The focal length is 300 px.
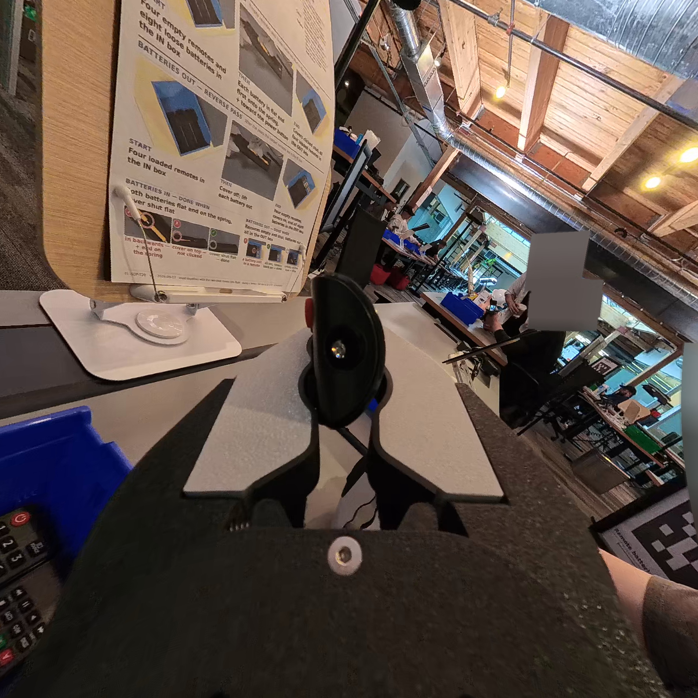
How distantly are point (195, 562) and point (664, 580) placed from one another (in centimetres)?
56.1

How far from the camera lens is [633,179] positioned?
4371 millimetres

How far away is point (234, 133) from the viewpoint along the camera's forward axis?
303 millimetres

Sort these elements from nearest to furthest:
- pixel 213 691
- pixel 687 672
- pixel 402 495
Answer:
pixel 213 691 → pixel 402 495 → pixel 687 672

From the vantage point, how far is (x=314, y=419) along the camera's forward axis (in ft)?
0.264

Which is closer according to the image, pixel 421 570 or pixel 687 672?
pixel 421 570

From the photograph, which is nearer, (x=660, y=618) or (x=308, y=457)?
(x=308, y=457)

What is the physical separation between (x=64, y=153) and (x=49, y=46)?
58 mm

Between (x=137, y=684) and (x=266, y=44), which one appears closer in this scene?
(x=137, y=684)

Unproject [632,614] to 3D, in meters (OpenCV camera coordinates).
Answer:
(0.329, 0.308, 0.344)

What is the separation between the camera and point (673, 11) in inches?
61.23

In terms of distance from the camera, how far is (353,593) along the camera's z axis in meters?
0.045

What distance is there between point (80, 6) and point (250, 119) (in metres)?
0.143

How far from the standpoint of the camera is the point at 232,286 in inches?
14.74

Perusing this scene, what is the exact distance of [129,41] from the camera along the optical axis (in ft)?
0.696

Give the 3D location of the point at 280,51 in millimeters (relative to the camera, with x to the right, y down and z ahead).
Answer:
(-75, -328, 325)

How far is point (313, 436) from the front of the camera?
0.247 feet

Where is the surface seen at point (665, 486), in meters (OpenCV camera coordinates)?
(0.778, 0.337, 0.728)

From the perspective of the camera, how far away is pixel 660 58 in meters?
1.745

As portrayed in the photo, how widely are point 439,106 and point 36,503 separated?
649.3 cm

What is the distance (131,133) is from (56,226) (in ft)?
0.306

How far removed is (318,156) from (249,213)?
146 millimetres

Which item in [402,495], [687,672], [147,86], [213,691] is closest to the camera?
[213,691]
